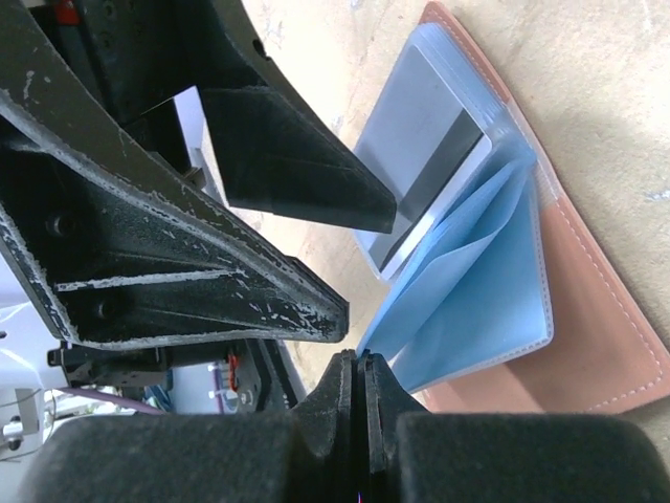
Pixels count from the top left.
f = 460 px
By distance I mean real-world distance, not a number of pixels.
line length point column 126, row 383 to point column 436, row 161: 0.343 m.
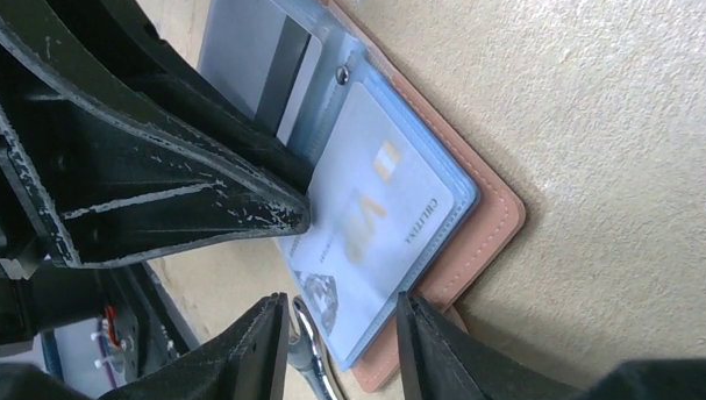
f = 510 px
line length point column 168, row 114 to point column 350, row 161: 0.059 m.
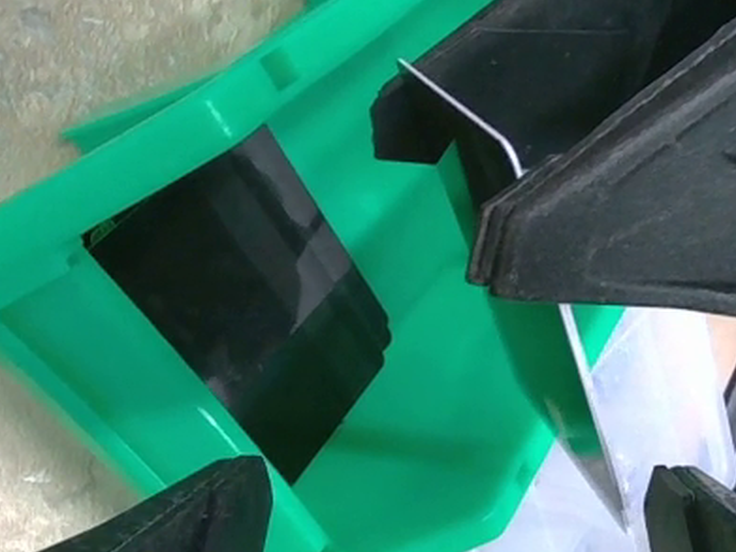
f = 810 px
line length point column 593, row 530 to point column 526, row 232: 0.222 m.
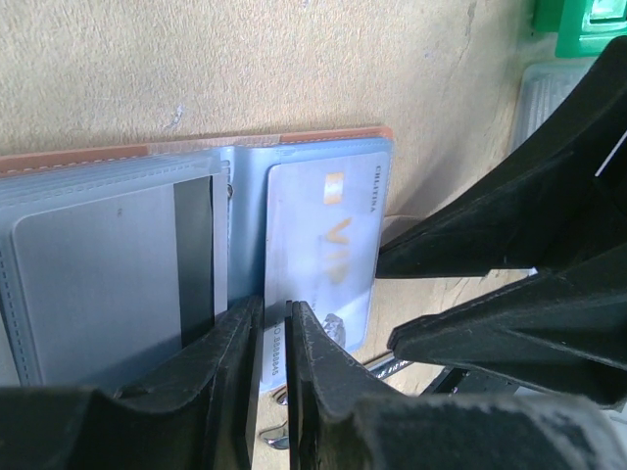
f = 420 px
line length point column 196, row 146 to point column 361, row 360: 0.154 m.
